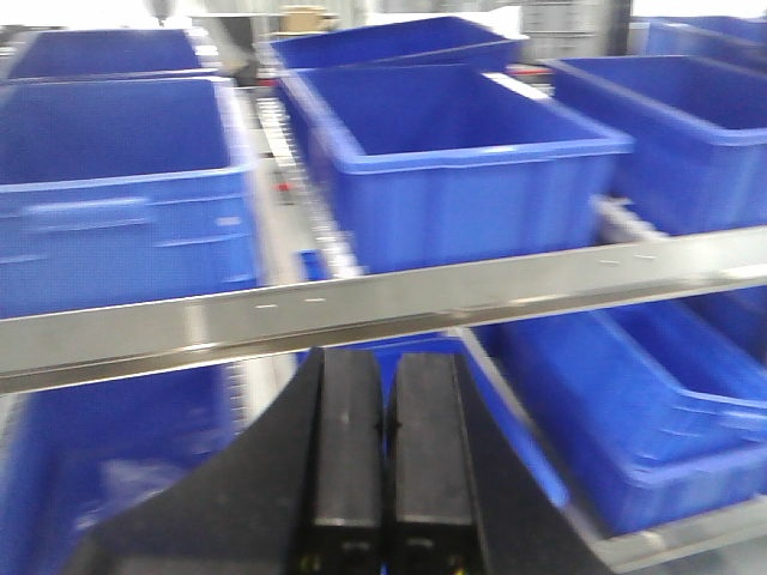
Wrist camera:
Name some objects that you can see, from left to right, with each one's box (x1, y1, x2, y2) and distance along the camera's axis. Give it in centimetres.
1. blue plastic bin: [0, 78, 256, 316]; 61.1 cm
2. blue plastic bin: [0, 367, 235, 575]; 112.0 cm
3. blue plastic bin: [285, 66, 632, 273]; 67.6 cm
4. blue plastic bin: [502, 311, 767, 534]; 103.9 cm
5. blue plastic bin: [505, 302, 767, 466]; 91.0 cm
6. blue plastic bin: [551, 56, 767, 235]; 80.4 cm

